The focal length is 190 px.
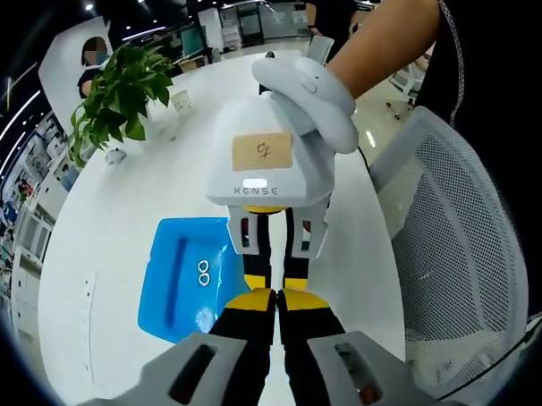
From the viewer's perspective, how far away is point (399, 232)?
0.29 m

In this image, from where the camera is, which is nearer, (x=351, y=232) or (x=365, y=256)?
(x=365, y=256)

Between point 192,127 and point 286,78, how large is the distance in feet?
1.76

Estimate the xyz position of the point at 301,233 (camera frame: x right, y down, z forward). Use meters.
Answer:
(0.025, 0.025, 0.151)

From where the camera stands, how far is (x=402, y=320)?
16.5 cm

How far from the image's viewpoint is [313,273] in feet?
0.76

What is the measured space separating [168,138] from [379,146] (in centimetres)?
157.4

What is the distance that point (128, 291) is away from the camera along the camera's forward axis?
0.781 ft

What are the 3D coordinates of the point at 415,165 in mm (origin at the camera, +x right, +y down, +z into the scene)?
(234, -61, 237)

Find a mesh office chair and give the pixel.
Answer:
(451,256)

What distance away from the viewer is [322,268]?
231 mm

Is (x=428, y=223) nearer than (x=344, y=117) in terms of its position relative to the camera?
No

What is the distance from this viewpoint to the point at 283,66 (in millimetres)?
65

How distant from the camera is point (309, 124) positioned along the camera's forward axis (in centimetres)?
7.4

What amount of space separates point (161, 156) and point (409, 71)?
2161 millimetres

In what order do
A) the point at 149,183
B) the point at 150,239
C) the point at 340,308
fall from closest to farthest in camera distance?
the point at 340,308, the point at 150,239, the point at 149,183

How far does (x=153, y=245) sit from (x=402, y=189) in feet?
1.33

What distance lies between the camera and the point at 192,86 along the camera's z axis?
0.82 metres

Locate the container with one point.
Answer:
(169, 283)
